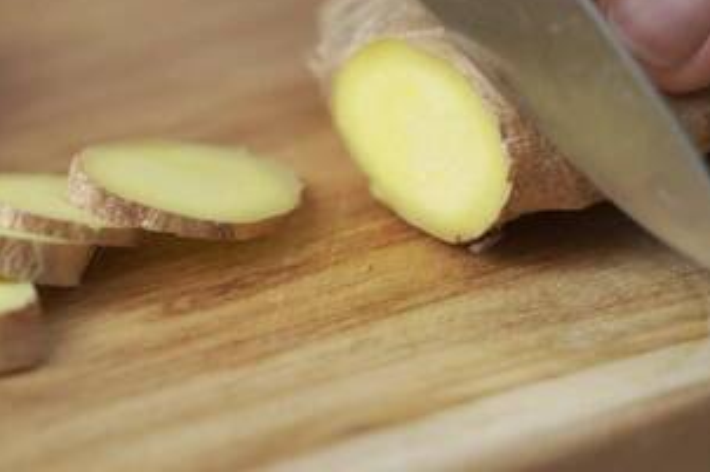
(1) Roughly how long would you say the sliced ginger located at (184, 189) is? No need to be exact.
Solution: 28 millimeters
